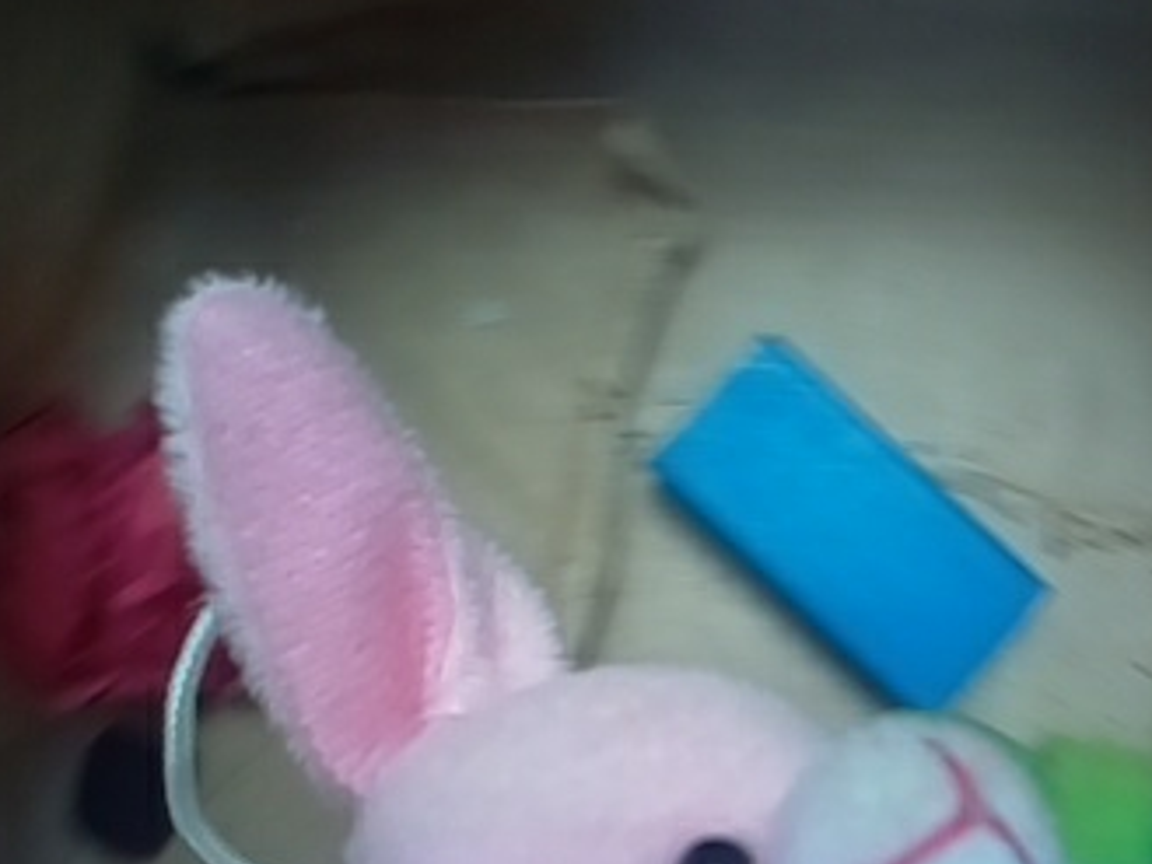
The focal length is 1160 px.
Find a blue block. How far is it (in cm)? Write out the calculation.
Position in the image: (779, 466)
Endpoints: (710, 403), (987, 660)
Apparent size = √((987 - 710)² + (660 - 403)²) = 378 px
Physical size ≈ 6.1 cm
Depth = focal length × physical size / apparent size = 1160 × 6.1 / 378 = 18.7 cm
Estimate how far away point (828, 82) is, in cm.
20.7
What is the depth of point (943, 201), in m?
0.21
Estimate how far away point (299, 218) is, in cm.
21.2
